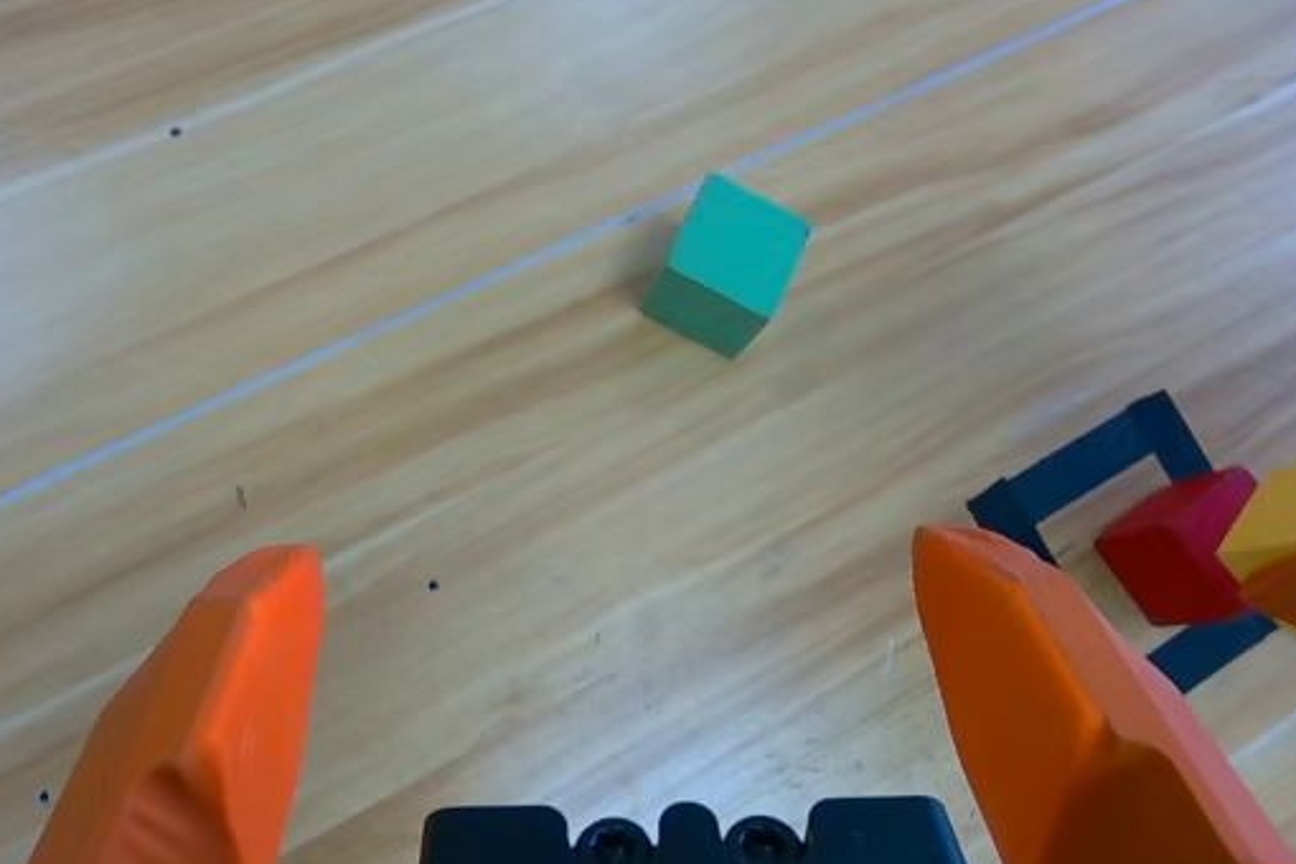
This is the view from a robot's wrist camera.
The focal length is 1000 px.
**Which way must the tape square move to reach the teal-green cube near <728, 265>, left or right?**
Left

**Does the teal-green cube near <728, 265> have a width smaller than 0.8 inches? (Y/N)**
N

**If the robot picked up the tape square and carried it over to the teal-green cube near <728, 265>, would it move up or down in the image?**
Up

